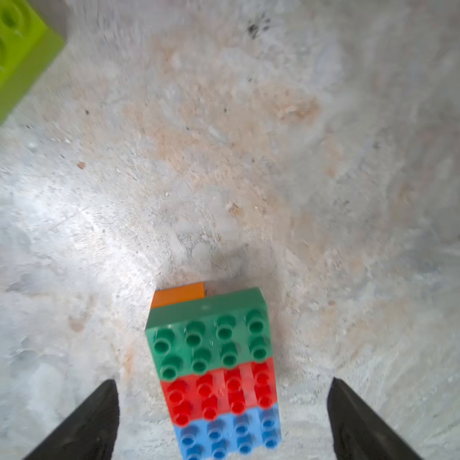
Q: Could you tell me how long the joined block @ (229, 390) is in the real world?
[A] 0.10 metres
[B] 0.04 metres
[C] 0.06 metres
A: C
